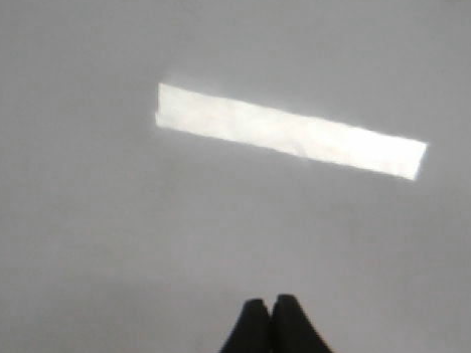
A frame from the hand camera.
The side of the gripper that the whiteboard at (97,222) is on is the left.
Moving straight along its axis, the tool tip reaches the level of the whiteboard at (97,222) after 0.085 meters.
